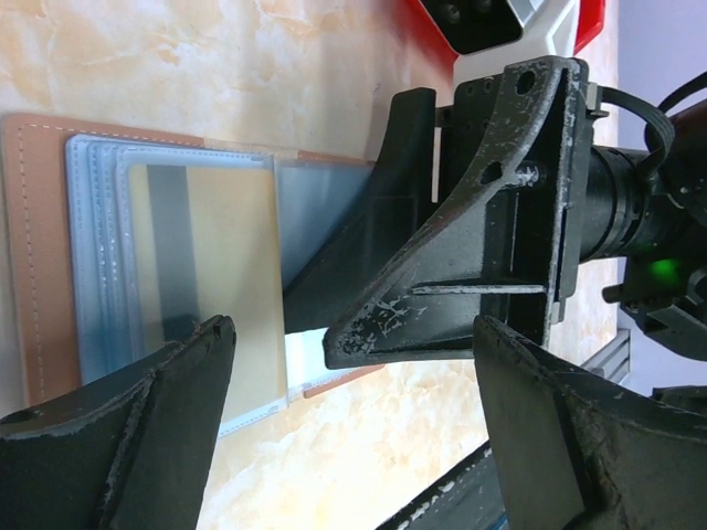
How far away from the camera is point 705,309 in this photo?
22.5cm

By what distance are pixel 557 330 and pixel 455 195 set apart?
1.232 feet

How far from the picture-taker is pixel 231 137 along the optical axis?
17.4 cm

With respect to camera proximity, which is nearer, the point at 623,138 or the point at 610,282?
the point at 610,282

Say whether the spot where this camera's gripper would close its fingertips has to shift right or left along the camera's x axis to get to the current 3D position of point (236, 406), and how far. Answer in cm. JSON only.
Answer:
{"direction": "left", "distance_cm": 4.3}

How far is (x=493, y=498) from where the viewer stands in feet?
1.19

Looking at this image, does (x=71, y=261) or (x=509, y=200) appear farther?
(x=509, y=200)

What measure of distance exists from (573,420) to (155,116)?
14.4 centimetres

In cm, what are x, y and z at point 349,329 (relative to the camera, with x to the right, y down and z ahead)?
(-0.1, 2.0, 14.8)

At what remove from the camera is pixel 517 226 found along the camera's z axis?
173 mm

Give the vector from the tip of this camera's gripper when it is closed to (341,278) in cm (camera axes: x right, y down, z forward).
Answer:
(-0.4, -1.4, 4.7)

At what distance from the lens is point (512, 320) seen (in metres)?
0.18

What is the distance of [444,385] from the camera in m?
0.30

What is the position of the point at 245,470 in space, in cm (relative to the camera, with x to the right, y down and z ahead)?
(-4.2, 8.0, 18.4)

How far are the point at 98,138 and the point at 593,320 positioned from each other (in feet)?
1.98

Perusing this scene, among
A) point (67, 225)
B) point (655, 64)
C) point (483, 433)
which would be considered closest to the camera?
point (67, 225)

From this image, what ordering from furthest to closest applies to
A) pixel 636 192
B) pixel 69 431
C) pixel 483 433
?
pixel 483 433 → pixel 636 192 → pixel 69 431

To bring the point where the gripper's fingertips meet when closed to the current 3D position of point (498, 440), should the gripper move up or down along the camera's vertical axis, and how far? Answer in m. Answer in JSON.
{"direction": "down", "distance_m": 0.026}

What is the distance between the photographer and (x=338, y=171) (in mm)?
221

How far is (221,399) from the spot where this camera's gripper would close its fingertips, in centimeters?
4.4

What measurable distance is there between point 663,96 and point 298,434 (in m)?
0.77

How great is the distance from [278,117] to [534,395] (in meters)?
0.14

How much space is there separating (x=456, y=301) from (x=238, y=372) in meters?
0.08

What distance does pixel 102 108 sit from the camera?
0.14 metres

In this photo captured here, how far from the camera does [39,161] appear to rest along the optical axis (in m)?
0.13

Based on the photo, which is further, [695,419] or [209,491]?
[209,491]

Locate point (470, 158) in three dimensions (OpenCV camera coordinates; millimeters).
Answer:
(48, -44, 196)
